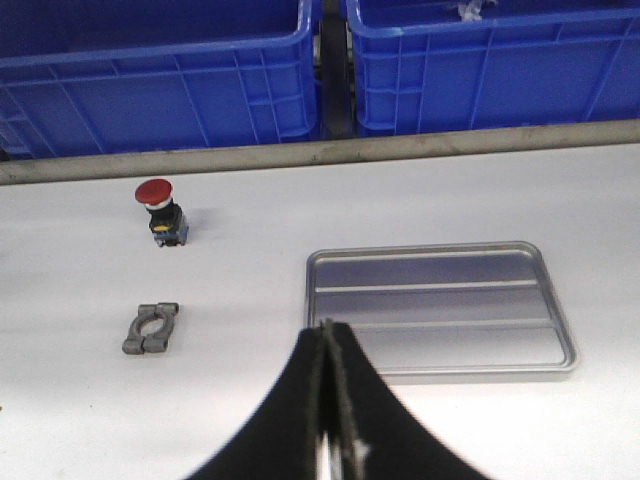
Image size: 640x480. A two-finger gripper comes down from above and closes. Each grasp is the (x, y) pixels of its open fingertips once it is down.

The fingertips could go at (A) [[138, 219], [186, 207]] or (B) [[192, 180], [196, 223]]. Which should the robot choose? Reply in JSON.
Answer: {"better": "A", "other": "misses"}

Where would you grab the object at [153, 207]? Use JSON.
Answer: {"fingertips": [[135, 221], [188, 200]]}

